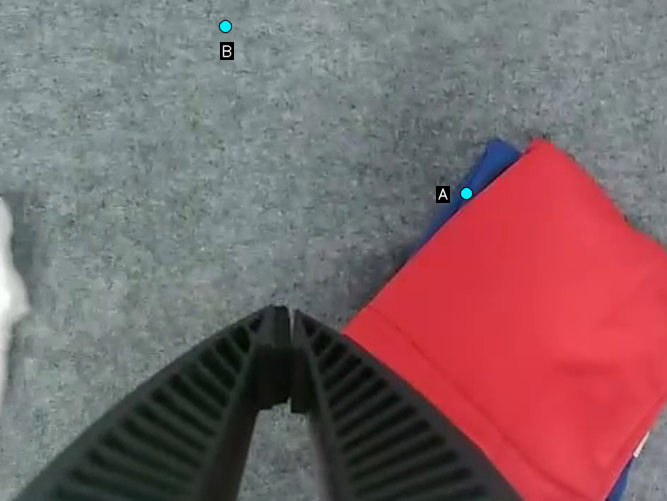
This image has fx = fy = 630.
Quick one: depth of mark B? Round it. approx. 0.36 m
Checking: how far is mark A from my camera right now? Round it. approx. 0.35 m
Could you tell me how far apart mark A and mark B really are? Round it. approx. 0.17 m
